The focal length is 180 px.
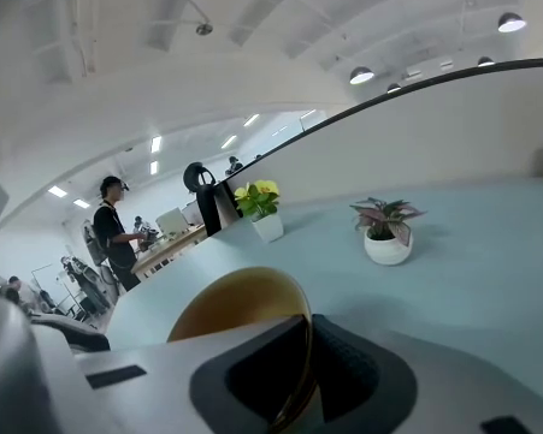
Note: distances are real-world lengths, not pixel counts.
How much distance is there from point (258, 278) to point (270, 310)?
2.9 cm

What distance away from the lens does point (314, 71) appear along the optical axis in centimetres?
393.6

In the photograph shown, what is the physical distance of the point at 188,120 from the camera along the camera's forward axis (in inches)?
111.31

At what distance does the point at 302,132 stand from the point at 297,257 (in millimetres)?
468

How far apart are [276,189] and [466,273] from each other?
15.74 inches

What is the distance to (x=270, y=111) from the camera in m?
3.64

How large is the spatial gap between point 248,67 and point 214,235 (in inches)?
149.75

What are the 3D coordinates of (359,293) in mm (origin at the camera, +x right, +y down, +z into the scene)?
(99, 90, 181)

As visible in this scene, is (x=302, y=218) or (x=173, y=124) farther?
(x=173, y=124)

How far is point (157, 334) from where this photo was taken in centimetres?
29.3

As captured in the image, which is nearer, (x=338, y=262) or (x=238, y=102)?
(x=338, y=262)

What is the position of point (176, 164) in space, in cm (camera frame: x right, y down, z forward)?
(-261.1, -142.9, 478.1)

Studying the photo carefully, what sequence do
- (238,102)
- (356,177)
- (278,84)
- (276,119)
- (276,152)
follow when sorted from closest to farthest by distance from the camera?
(356,177) → (276,152) → (238,102) → (278,84) → (276,119)

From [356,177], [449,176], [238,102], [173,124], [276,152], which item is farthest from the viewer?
[238,102]

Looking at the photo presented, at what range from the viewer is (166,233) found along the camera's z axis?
5.887 feet

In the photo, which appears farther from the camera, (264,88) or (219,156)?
(219,156)

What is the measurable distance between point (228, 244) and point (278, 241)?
0.839ft

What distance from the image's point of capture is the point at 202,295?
15.1 cm

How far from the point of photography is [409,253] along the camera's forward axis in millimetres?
193

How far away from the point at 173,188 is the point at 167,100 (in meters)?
2.72

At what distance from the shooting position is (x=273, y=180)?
828mm

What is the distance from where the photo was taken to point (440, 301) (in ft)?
0.38

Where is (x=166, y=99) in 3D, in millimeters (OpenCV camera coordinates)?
(-1746, -1865, 2555)
